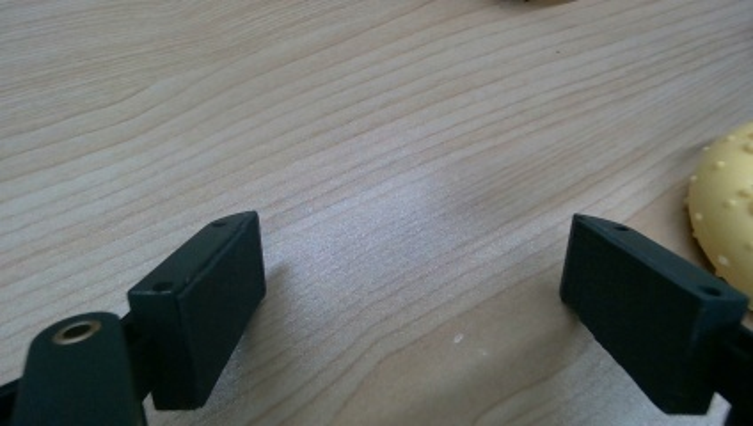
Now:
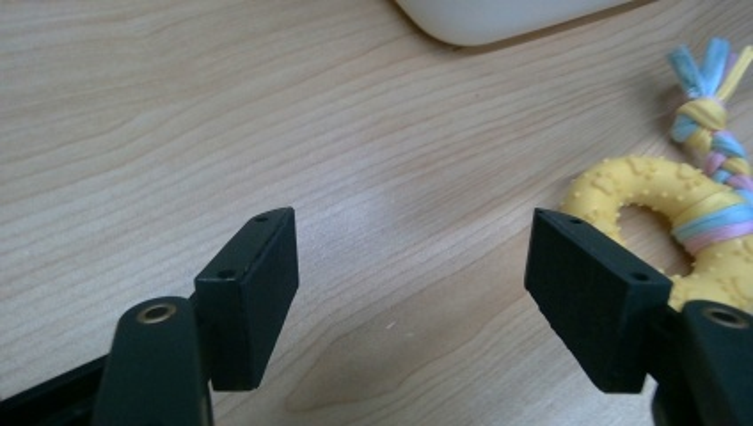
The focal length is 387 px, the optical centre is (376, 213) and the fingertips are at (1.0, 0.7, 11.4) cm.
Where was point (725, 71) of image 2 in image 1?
out of view
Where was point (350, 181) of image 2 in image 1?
[402, 155]
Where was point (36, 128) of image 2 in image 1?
[43, 99]
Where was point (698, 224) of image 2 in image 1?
out of view
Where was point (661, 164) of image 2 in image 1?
out of view
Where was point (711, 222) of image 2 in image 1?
out of view
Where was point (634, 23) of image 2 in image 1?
out of view
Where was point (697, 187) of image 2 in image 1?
out of view
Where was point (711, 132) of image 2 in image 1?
out of view
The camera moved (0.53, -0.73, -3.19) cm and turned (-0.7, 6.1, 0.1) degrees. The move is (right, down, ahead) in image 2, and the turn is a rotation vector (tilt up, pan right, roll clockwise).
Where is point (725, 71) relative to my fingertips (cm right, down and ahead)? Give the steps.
Same point in image 1: out of view, so can't triangulate
Depth ≈ 17.2 cm
Right of the camera = (x − centre x) × depth / focal length = (725 − 376) × 17.2 / 387 = 15.5 cm
Down from the camera = (y − centre y) × depth / focal length = (71 − 213) × 17.2 / 387 = -6.3 cm
Offset = (right, down, depth) − fingertips = (15.5, -6.3, 17.2) − (1.0, 0.7, 11.4) = (14.5, -7.0, 5.8) cm
Between the fingers? no
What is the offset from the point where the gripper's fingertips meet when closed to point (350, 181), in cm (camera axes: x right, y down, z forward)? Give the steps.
Same point in image 1: (402, 155)
Lens distortion: small
Without the rotation = (402, 155) rotated by (0.7, -6.1, -0.1) degrees = (361, 150)
Disparity in y = 150 − 181 = -31 px
Pixels from centre = 150 − 213 = -63 px
Depth = (focal length × move down − pixels from centre × move ahead) / disparity = (387 × (-0.73) − (-63) × (-3.19)) / (-31) = (-282.51 − 200.97) / (-31) = -483.48 / (-31) = 15.6 cm
Right of the camera = (x − centre x) × depth / focal length = (350 − 376) × 15.6 / 387 = -1.0 cm
Down from the camera = (y − centre y) × depth / focal length = (181 − 213) × 15.6 / 387 = -1.3 cm
Offset = (right, down, depth) − fingertips = (-1.0, -1.3, 15.6) − (1.0, 0.7, 11.4) = (-2.0, -2.0, 4.2) cm
Between the fingers? no
